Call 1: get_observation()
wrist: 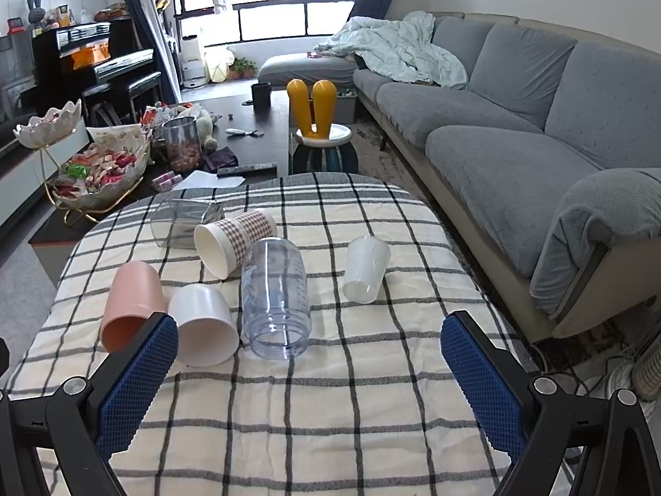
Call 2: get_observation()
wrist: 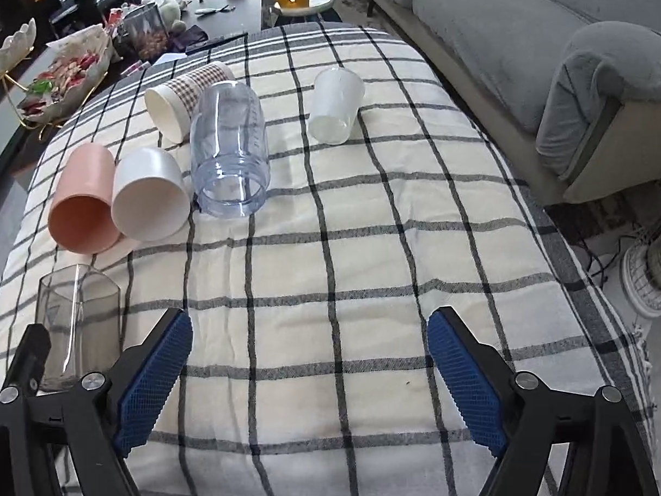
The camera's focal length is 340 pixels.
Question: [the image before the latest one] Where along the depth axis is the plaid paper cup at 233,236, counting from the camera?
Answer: 39.4 cm

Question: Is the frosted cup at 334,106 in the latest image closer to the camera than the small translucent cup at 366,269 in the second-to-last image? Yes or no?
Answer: yes

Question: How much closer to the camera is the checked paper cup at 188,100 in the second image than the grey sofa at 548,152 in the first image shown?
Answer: 59.3 cm

